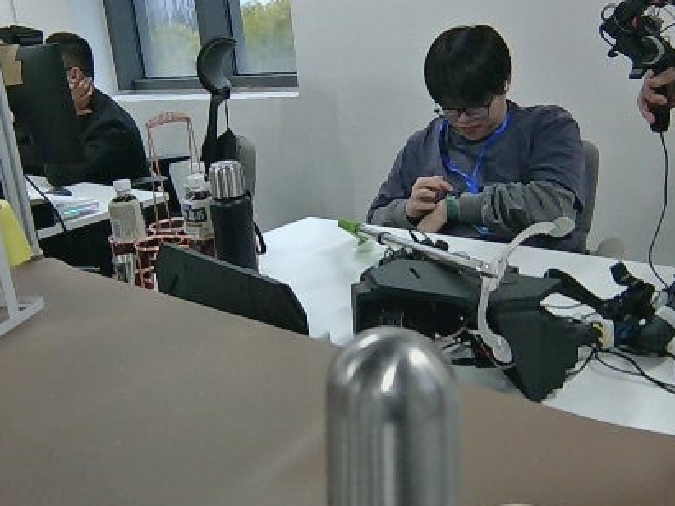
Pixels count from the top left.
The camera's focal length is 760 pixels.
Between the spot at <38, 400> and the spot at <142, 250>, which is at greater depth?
It's the spot at <142, 250>.
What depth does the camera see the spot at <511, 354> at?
Roughly 82.3 centimetres from the viewpoint.
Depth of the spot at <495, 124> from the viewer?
I'd say 186.4 centimetres.
